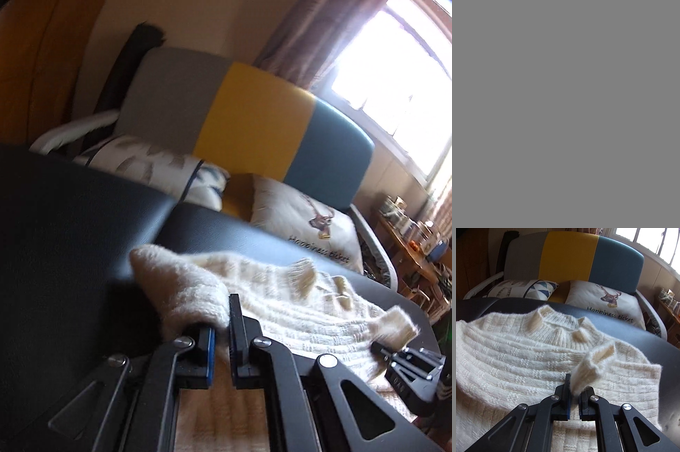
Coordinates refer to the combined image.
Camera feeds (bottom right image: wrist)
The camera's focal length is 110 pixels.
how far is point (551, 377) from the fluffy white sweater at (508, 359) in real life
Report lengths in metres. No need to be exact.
Roughly 0.07m in a straight line.
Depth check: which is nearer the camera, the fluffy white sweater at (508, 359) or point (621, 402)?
That would be point (621, 402).
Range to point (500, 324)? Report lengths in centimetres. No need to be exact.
Depth: 20cm.
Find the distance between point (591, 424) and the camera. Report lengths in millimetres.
The depth is 100mm.
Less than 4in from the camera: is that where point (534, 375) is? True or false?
False
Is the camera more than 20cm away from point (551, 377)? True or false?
False
